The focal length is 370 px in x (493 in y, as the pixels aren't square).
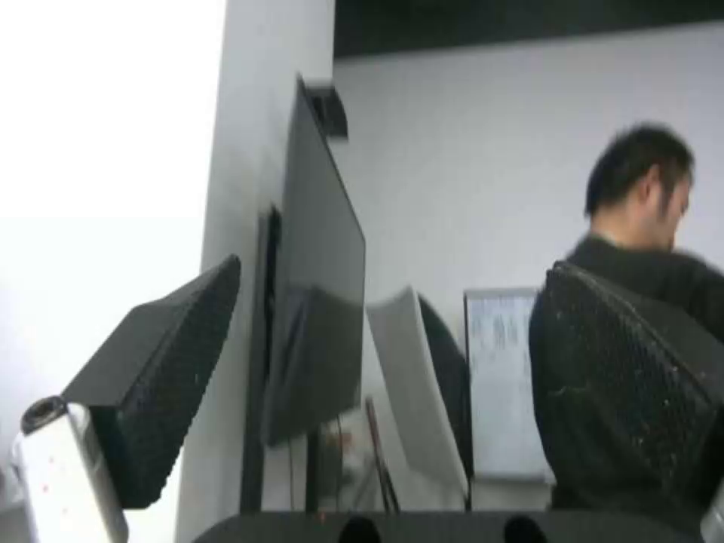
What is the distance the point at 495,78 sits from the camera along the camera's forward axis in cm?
282.4

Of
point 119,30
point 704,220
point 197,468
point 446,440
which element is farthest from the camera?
point 704,220

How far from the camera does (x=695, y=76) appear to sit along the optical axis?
2.516 m

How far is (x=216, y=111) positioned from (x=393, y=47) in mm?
2562

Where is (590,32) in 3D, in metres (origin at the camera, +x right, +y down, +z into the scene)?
(1.706, -1.341, 2.724)

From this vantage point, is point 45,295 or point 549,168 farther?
point 549,168

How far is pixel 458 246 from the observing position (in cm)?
265.3

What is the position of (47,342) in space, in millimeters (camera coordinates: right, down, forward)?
(-683, 114, 793)

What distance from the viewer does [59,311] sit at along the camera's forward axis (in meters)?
0.800

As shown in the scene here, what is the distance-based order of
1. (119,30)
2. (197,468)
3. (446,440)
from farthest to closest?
(446,440), (119,30), (197,468)

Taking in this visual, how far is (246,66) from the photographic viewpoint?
0.921m

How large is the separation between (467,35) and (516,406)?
7.050ft

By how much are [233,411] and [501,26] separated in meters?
2.969

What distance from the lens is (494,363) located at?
93.46 inches

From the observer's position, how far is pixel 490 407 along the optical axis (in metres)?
2.366

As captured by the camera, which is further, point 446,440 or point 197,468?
point 446,440

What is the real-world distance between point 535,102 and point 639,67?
2.400 ft

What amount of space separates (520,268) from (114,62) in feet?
7.788

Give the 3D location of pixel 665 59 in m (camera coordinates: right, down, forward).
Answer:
(2.144, -1.125, 2.579)

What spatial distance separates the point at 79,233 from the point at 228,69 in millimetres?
434

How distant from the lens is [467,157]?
9.048 feet

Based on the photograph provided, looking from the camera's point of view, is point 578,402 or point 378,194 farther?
point 378,194

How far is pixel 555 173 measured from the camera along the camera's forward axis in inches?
101.87
